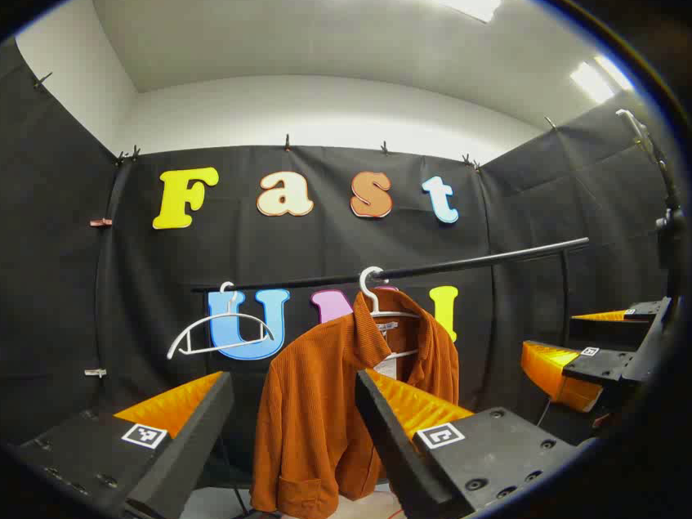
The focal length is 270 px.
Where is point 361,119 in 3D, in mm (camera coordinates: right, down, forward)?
(185, -1294, 1874)

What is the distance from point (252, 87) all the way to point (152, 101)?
1005 mm

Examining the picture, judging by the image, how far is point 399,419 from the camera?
0.091 m

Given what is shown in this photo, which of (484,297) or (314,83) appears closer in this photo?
(484,297)

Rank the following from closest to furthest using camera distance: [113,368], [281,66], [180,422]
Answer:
1. [180,422]
2. [113,368]
3. [281,66]

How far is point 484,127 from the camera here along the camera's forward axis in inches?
88.17

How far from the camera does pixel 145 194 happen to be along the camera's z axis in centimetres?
87.4

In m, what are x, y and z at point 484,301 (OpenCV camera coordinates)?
(0.741, 0.244, 1.224)

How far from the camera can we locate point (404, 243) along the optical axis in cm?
117.0

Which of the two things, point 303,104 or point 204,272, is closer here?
point 204,272

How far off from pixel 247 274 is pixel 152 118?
79.37 inches

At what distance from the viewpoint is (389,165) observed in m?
1.266

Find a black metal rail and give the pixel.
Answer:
(475, 261)

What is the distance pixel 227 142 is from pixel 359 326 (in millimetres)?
1205

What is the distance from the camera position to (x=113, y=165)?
0.798 m

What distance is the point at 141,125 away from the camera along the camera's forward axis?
4.750 ft

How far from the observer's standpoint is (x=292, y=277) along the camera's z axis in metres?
1.014

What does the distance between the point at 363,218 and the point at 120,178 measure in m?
1.184
